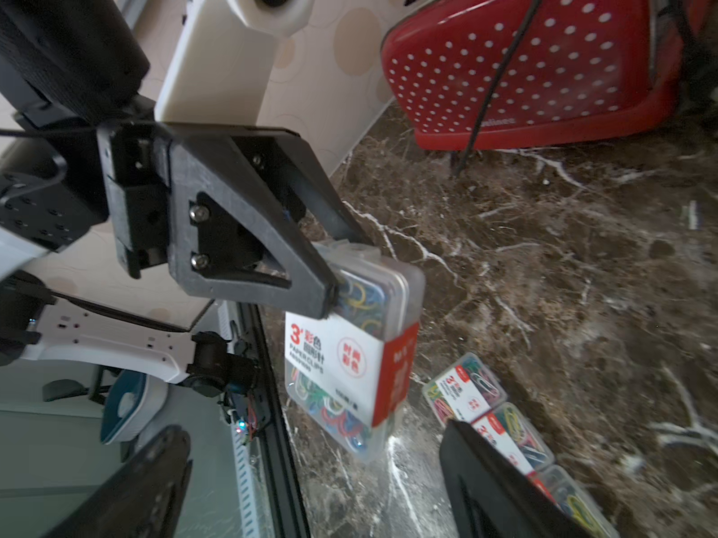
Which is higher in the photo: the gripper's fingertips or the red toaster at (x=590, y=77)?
The red toaster at (x=590, y=77) is higher in the photo.

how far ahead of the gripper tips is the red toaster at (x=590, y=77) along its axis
The axial distance from the jaws to the red toaster at (x=590, y=77) is 10.1 inches.

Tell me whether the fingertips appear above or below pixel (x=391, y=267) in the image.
The fingertips appear below pixel (x=391, y=267) in the image.

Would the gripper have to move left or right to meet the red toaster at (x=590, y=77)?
To reach the red toaster at (x=590, y=77), the hand has to go right.

